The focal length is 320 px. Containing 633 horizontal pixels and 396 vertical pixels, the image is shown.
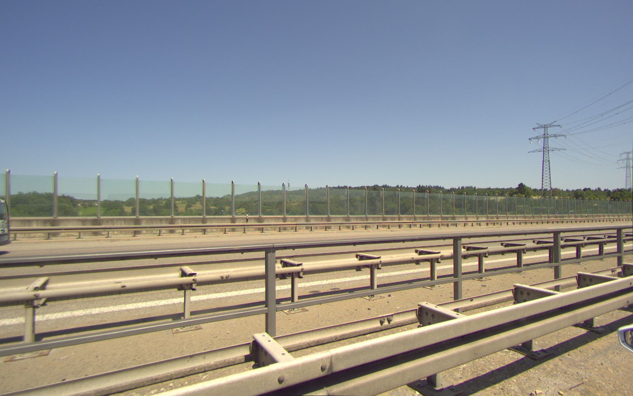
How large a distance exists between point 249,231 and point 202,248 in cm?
961

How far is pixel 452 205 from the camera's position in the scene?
1382 inches

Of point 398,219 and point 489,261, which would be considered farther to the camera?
point 398,219

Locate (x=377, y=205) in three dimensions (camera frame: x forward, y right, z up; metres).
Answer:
(30.41, 5.54, -0.45)

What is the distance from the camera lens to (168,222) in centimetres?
1996

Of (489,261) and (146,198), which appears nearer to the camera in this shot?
(489,261)

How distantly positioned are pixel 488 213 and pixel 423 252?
123 feet

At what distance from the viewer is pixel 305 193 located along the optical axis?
86.0 ft

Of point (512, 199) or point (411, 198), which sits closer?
point (411, 198)

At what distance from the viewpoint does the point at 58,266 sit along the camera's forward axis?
849cm

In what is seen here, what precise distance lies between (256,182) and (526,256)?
723 inches

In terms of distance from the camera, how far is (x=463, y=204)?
36277 mm

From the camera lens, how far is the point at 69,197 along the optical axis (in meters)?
18.7

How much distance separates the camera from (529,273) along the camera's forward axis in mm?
6567

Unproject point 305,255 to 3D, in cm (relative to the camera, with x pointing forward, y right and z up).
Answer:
(1030, -44, -170)

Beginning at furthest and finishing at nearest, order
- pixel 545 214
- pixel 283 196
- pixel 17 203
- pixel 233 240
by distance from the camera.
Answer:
pixel 545 214
pixel 283 196
pixel 233 240
pixel 17 203

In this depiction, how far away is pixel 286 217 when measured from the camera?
82.8ft

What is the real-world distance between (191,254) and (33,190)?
432 cm

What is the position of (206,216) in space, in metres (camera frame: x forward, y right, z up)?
(22.22, -7.72, -1.05)

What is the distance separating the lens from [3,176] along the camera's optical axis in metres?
7.77

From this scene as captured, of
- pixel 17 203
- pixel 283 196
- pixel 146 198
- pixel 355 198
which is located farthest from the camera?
pixel 355 198

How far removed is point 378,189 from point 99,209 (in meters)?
21.8

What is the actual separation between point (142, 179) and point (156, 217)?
250 centimetres
